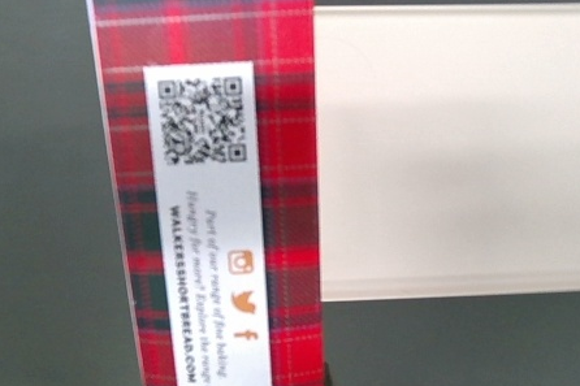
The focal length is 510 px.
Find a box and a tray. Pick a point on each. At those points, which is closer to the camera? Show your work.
Box: at (217, 200), depth ≈ 9.1 cm
Tray: at (492, 148), depth ≈ 44.8 cm
Comparison: 9.1 < 44.8
Closer: box
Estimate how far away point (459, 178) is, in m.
0.456
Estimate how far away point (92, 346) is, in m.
0.500
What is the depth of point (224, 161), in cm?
9.0
